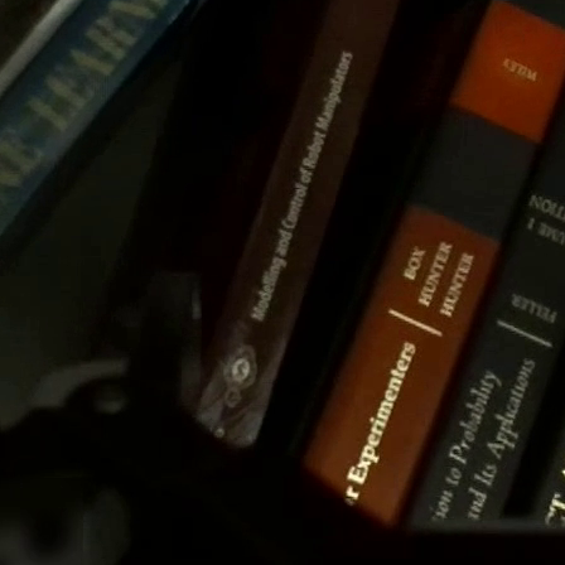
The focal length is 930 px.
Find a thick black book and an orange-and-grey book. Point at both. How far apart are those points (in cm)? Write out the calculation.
Thick black book: at (520, 333), depth ≈ 27.2 cm
Orange-and-grey book: at (363, 455), depth ≈ 25.0 cm
Gap across the image ≈ 5.7 cm
Depth gap = 27.2 − 25.0 = 2.2 cm
Distance = √(gap across the image² + depth gap²) = √(5.7² + 2.2²) = 6.1 cm
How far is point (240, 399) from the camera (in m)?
0.26
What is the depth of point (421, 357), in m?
0.26
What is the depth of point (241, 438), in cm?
25.7
